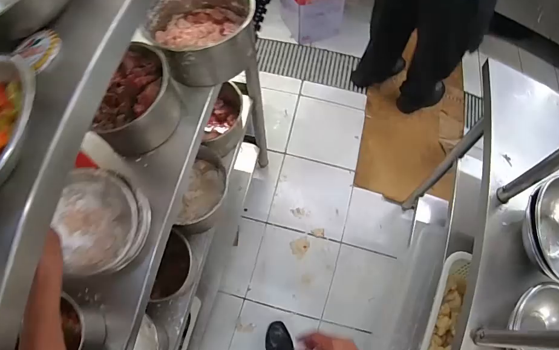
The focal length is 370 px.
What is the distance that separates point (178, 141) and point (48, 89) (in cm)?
34.3

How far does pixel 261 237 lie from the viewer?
1.44 metres

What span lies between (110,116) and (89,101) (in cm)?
26.5

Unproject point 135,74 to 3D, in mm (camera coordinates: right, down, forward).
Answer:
(-230, -173, 568)

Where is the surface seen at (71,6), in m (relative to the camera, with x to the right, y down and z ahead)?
(-0.213, -0.197, 0.331)

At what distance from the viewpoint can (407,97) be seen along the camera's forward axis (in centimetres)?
152.1

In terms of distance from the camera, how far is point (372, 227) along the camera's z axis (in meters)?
1.46

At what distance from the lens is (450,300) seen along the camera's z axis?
0.80 m

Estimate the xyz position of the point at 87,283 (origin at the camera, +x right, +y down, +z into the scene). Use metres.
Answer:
(-0.318, 0.174, 0.540)

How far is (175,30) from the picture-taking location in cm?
66.0

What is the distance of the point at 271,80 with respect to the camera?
5.676ft

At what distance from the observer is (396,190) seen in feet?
4.96

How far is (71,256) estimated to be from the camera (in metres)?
0.48

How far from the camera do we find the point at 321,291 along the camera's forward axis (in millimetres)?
1376

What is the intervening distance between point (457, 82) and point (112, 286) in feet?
6.10

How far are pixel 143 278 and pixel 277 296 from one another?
89.6 cm
